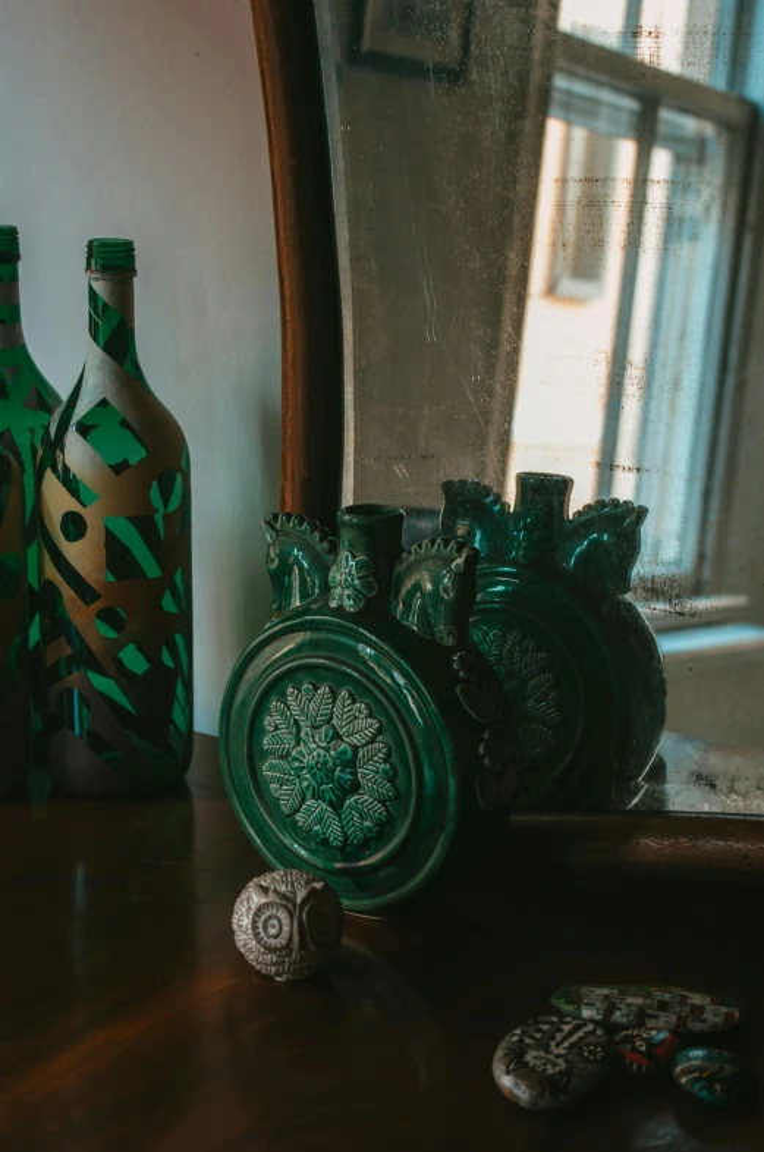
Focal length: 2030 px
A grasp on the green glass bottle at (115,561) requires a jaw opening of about 0.085 m.
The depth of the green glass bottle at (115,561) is 1.175 m.
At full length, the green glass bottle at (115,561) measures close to 0.324 m.
